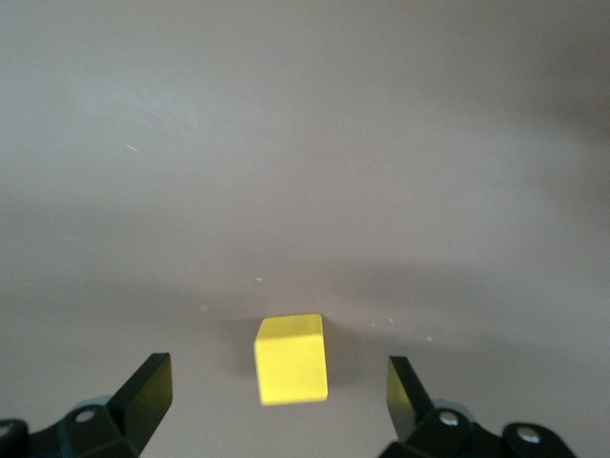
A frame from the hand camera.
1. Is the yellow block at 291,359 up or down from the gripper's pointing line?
down
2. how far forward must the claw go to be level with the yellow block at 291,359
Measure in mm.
96
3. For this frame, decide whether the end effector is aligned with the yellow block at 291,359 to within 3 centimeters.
Nope.
